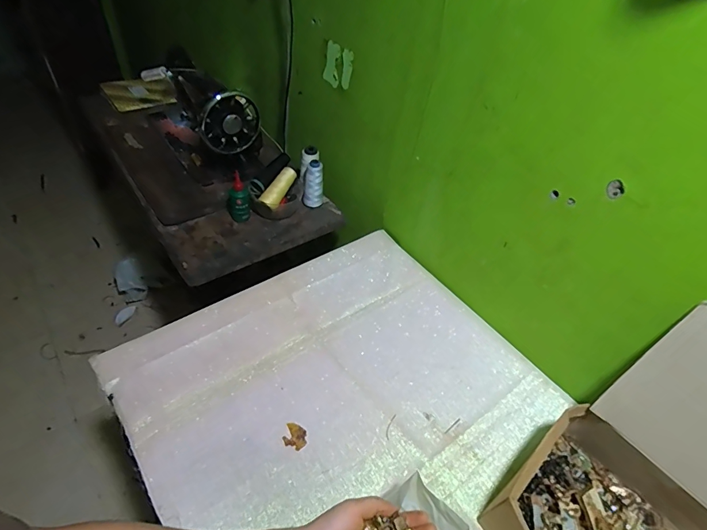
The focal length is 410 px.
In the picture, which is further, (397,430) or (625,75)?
(397,430)

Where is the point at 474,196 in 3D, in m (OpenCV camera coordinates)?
(0.203, -0.116, 0.692)

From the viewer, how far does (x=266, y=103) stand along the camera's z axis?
1.219 metres

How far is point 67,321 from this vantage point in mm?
1468

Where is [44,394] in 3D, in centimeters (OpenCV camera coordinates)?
(-100.5, 41.9, 127.8)

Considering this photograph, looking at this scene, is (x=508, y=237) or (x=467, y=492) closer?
(x=467, y=492)

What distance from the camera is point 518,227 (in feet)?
2.119

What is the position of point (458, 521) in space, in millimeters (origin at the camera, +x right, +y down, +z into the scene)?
(117, 287, 460)

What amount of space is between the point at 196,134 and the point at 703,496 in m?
1.147

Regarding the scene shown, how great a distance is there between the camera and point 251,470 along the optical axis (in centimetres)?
55.4

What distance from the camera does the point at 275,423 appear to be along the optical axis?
60.3cm

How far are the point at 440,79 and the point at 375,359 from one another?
1.539ft

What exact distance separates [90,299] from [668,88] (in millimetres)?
1783

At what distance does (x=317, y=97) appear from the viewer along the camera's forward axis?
3.077ft

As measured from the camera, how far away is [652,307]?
0.546 metres

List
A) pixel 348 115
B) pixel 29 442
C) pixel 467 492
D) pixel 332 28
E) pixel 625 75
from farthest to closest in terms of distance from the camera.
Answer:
pixel 29 442
pixel 348 115
pixel 332 28
pixel 467 492
pixel 625 75

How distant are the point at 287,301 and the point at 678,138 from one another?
0.596 meters

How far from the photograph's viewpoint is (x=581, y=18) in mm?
476

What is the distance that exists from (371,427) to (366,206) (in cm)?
51.8

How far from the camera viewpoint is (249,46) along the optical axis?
112.0 centimetres

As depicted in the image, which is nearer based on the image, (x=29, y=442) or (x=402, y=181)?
(x=402, y=181)

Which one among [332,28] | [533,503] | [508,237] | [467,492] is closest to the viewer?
[533,503]

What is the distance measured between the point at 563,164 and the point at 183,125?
37.77 inches
